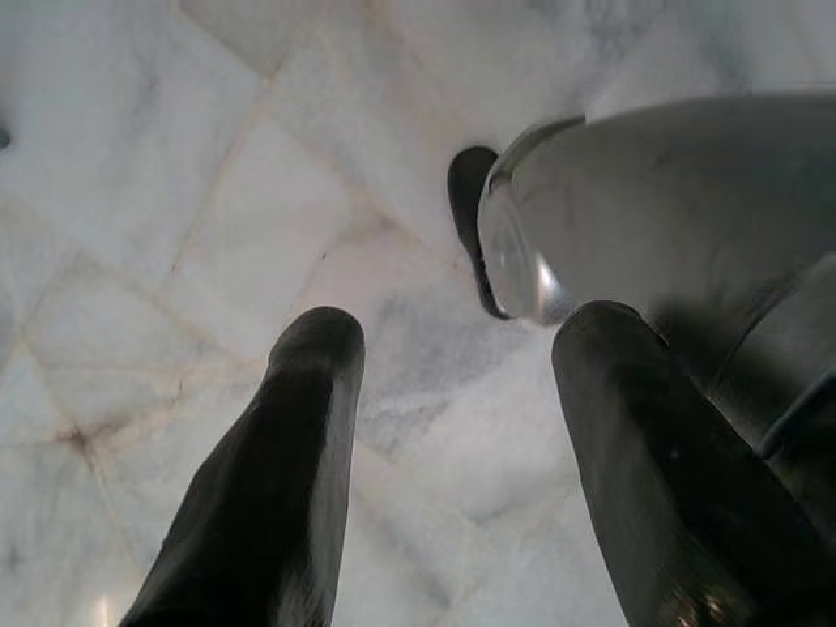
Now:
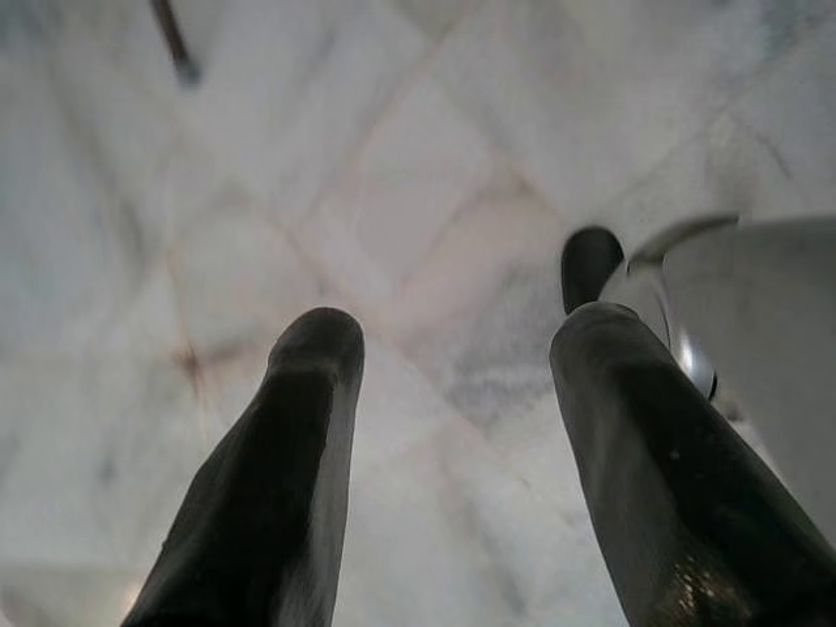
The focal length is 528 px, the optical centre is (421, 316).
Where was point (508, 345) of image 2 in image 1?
[396, 375]
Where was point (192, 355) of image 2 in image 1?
[78, 432]
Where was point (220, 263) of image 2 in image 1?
[85, 335]
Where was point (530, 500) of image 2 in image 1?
[441, 511]
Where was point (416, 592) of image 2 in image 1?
[349, 607]
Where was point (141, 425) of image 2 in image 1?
[39, 507]
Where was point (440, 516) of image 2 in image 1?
[360, 539]
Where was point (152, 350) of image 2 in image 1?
[32, 433]
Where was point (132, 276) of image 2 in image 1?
out of view
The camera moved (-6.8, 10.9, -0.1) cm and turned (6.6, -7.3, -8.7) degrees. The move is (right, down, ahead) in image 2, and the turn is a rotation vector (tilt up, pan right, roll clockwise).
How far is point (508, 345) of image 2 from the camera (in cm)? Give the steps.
Same point in image 1: (396, 375)
Lens distortion: small
With the camera's turn undone = (396, 375) rotated by (-6.6, 7.3, 8.7) degrees = (450, 438)
Disparity in y = 438 - 345 = 93 px
Pixels from centre = 438 - 316 = 122 px
Depth = (focal length * move down - pixels from centre * move ahead) / disparity = (528 * 10.9 - 122 * (-0.1)) / 93 = (5755.2 - (-12.2)) / 93 = 5767.4 / 93 = 62.0 cm
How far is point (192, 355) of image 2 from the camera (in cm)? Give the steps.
Same point in image 1: (78, 432)
Lens distortion: small
With the camera's turn undone = (78, 432) rotated by (-6.6, 7.3, 8.7) degrees = (142, 440)
Disparity in y = 440 - 355 = 85 px
Pixels from centre = 440 - 316 = 124 px
Depth = (focal length * move down - pixels from centre * move ahead) / disparity = (528 * 10.9 - 124 * (-0.1)) / 85 = (5755.2 - (-12.4)) / 85 = 5767.6 / 85 = 67.9 cm
